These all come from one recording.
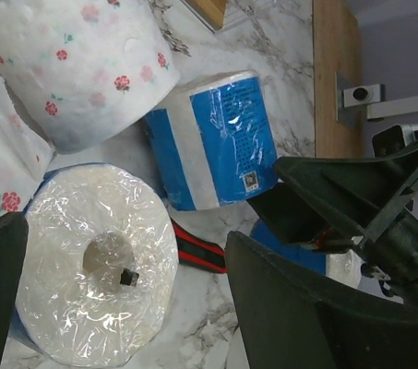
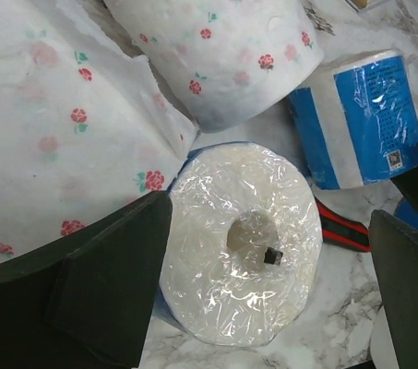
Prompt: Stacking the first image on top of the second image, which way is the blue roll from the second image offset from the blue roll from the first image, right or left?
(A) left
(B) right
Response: B

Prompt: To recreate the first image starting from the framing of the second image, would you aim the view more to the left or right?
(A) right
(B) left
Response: A

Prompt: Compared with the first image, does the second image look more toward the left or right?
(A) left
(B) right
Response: A

